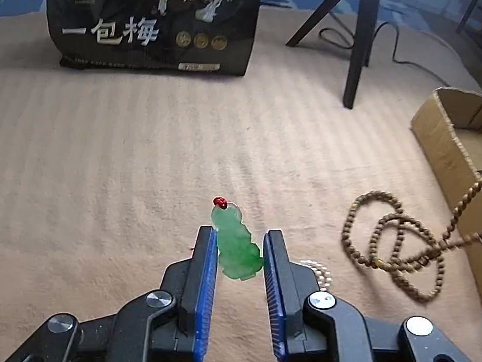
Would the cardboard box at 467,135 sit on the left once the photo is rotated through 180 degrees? Yes
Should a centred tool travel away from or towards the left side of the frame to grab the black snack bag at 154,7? Towards
